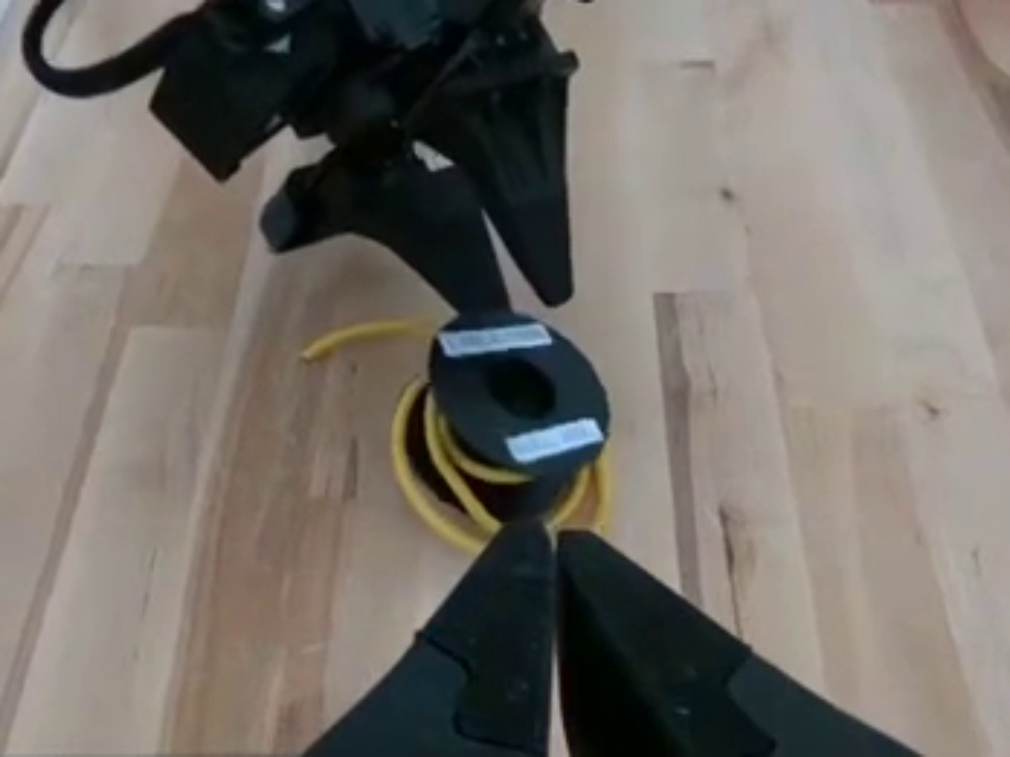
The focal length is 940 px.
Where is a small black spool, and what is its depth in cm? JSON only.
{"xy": [515, 387], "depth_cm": 32.8}
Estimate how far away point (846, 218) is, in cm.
41.7
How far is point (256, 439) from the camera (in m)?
0.37
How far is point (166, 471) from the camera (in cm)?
36.0
